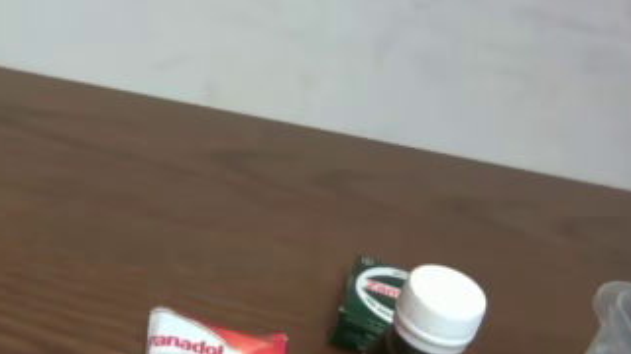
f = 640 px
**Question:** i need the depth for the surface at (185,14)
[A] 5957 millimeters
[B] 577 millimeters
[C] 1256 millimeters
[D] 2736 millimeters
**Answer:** B

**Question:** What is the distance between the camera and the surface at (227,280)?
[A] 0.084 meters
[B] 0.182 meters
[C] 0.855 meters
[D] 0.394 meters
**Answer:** D

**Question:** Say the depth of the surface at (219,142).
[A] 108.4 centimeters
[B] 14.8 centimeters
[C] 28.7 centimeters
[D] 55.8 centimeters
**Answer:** D

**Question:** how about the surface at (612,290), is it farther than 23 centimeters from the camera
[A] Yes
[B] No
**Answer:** A

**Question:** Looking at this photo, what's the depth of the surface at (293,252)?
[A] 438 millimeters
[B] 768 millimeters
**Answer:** A

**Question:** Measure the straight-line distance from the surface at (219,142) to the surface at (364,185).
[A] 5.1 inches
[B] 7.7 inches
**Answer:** A

